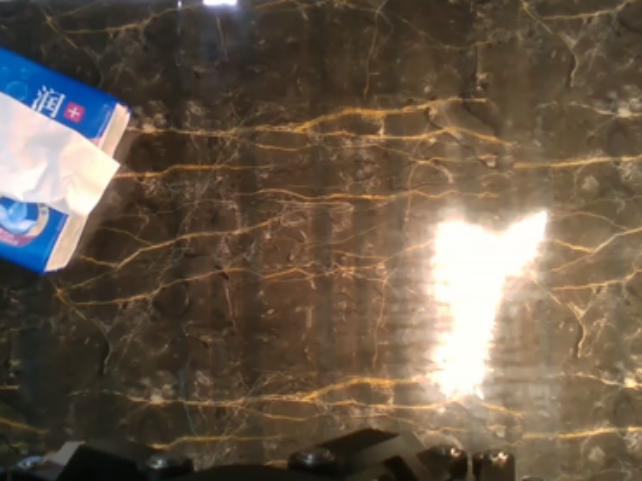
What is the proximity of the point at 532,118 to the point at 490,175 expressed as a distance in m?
0.038

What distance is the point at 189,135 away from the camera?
0.417m

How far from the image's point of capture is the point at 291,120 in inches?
16.65

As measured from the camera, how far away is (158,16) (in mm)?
414

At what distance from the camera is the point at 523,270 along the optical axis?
43.8cm

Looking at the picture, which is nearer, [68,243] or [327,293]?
[68,243]

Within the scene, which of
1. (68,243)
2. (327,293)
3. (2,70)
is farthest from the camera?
(327,293)

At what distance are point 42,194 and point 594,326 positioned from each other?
300mm

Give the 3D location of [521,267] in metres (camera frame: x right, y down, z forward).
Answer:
(0.109, 0.014, 0.438)

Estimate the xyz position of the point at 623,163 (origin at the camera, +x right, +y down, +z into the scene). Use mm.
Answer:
(164, -42, 442)

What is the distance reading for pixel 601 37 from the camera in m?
0.439

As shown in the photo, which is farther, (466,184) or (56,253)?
(466,184)

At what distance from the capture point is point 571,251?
441mm

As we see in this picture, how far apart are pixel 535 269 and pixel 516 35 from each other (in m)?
0.128

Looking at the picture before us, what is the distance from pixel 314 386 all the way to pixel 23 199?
0.598ft

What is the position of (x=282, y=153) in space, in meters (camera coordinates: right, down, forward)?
(-0.021, -0.048, 0.423)

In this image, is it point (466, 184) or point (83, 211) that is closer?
point (83, 211)

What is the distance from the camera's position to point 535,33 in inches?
17.16

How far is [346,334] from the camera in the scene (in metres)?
0.430

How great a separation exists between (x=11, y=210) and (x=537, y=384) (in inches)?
11.49

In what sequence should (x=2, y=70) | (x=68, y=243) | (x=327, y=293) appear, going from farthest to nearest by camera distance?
1. (x=327, y=293)
2. (x=68, y=243)
3. (x=2, y=70)

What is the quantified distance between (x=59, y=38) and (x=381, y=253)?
209 millimetres

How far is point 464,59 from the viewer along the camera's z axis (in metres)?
0.432
